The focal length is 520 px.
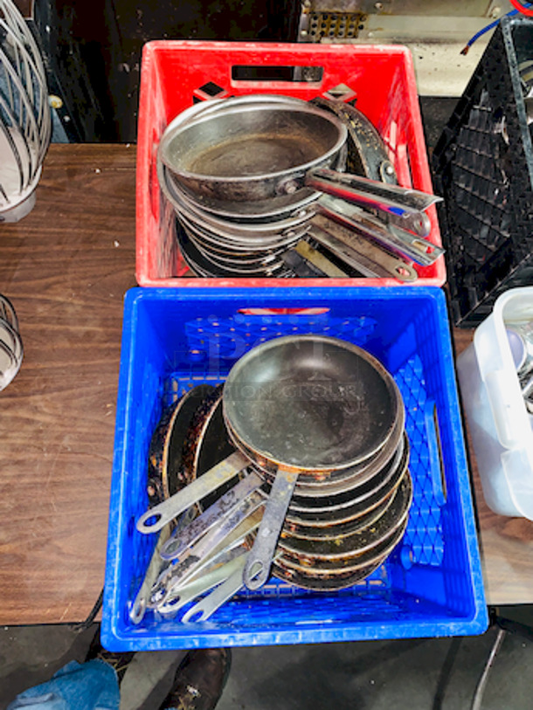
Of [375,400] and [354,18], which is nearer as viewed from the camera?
[375,400]

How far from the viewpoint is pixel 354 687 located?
4.56 feet

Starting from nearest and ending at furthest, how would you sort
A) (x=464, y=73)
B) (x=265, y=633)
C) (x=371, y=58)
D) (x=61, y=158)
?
(x=265, y=633) → (x=371, y=58) → (x=61, y=158) → (x=464, y=73)

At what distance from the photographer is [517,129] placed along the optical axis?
71 centimetres

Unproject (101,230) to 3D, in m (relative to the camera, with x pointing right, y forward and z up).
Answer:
(-0.31, 1.00, 0.24)

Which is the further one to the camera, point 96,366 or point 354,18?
point 354,18

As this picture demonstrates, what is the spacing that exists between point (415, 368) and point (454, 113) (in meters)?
0.46

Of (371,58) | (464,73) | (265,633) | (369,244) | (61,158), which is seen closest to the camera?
(265,633)

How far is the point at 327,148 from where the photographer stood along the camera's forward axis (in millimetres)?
811

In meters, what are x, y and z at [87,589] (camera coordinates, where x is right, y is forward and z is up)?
(-0.26, 0.77, -0.34)

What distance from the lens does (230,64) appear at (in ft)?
2.89

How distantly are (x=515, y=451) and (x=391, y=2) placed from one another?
0.99 m

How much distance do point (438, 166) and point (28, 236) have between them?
2.60ft

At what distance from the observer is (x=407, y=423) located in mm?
881

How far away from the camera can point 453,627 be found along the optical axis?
619 mm

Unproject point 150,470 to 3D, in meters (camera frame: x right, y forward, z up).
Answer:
(-0.17, 0.78, -0.17)

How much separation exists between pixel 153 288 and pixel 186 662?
1.10 m

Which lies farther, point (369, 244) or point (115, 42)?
point (115, 42)

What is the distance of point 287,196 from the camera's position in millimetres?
750

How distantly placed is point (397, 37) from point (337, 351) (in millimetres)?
875

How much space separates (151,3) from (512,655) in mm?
2011

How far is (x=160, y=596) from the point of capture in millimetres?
614

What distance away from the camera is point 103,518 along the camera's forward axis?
0.81 metres
